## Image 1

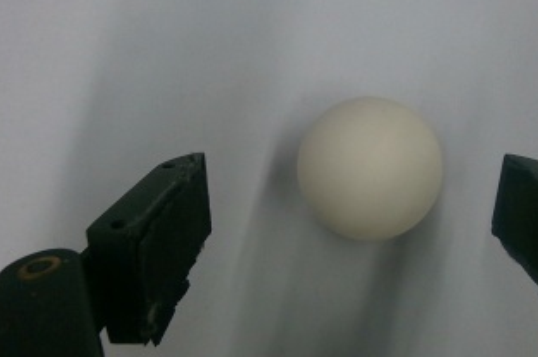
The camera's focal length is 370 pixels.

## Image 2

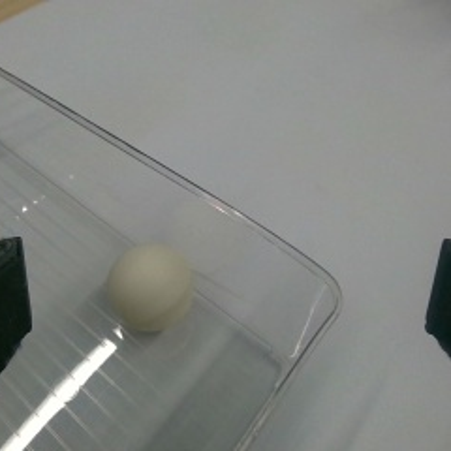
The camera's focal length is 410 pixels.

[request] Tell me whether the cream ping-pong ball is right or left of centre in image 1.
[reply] right
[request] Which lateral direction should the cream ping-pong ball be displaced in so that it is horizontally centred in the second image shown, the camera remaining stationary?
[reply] right
